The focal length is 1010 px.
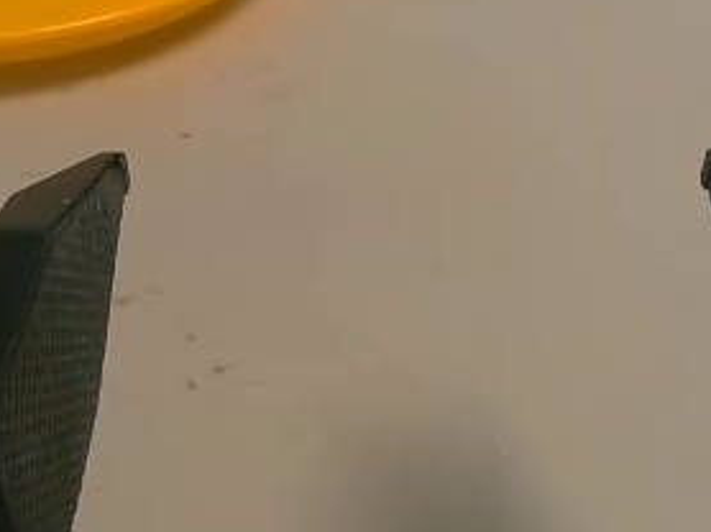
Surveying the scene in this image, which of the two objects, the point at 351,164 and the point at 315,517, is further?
the point at 351,164

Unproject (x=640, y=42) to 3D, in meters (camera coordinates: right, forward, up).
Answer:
(0.088, 0.306, 0.069)

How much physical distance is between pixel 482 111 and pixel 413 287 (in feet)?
0.24

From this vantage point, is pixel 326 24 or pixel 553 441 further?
pixel 326 24

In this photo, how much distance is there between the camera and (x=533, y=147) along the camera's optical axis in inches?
10.62

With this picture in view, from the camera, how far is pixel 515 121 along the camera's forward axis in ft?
0.91

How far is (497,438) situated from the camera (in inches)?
7.98

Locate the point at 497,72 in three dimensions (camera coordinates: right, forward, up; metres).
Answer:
(0.042, 0.294, 0.057)

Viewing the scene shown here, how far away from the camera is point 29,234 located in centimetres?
10.0

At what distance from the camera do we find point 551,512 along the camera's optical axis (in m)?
0.19

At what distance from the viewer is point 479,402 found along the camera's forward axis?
20.8cm

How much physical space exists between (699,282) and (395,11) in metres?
0.14

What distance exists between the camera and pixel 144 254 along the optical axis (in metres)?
0.23

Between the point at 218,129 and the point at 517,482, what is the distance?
0.12 meters

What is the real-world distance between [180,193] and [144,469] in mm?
77

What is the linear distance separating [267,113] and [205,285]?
0.215 feet

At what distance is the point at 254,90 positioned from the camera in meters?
0.28

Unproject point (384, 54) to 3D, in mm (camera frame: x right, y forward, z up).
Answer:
(9, 297, 63)

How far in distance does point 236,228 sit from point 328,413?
2.23 inches

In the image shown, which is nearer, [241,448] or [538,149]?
[241,448]

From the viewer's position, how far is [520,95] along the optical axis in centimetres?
28.7
